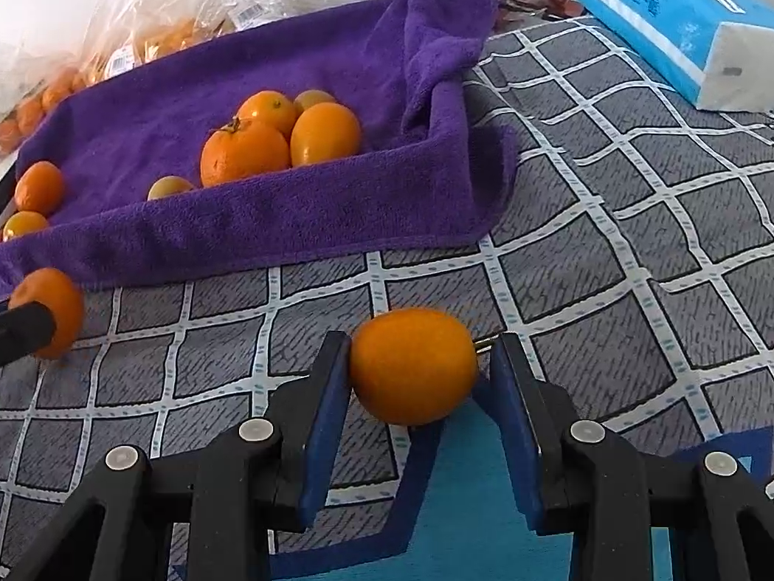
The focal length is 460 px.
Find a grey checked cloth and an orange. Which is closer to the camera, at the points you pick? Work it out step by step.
Grey checked cloth: pixel (706, 274), depth ~ 13.7 cm
Orange: pixel (411, 361), depth ~ 10.3 cm
Comparison: 10.3 < 13.7
Answer: orange
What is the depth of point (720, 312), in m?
0.126
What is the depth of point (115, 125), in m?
0.303
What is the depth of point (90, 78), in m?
0.380
